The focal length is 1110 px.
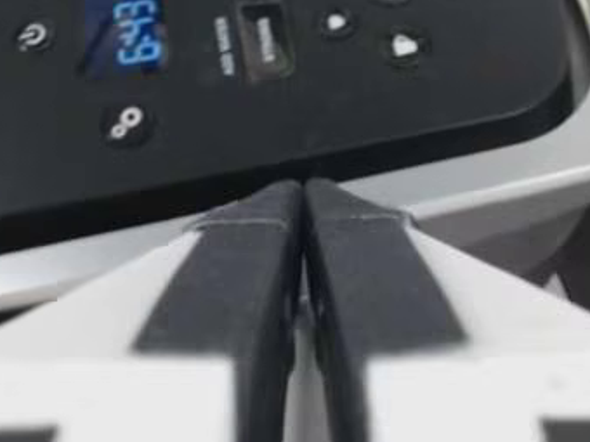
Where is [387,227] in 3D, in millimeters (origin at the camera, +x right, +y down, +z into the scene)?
(9, 1, 102)

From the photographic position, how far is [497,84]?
0.222 meters

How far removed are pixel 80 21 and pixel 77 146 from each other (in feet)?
0.098

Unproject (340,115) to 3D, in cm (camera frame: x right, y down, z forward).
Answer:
(0.9, -2.1, 21.9)

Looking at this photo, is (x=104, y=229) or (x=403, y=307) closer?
(x=403, y=307)

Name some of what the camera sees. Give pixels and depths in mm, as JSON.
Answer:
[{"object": "control panel", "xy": [157, 40], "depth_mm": 230}]

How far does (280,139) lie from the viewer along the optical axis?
21.8 cm

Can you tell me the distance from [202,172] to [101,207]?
21 mm

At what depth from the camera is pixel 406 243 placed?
0.318 ft

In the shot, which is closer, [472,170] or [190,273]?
[190,273]

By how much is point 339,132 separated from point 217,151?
24 mm

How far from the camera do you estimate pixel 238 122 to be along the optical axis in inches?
8.68

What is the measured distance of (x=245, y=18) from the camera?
229 mm

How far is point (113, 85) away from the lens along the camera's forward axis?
0.746ft

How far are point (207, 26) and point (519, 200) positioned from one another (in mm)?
73

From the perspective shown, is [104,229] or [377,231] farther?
[104,229]

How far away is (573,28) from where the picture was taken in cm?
23.2

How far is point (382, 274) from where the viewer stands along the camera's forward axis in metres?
0.088
